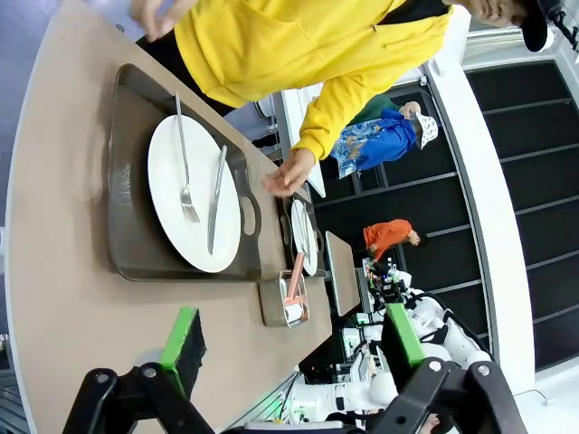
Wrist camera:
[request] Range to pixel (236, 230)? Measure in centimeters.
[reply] 60.9
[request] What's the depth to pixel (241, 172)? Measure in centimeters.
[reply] 70.5
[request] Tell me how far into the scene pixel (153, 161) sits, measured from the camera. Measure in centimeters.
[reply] 42.8
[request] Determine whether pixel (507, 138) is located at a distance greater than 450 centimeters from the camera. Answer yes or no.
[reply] no
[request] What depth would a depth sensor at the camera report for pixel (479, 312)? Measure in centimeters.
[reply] 341.6
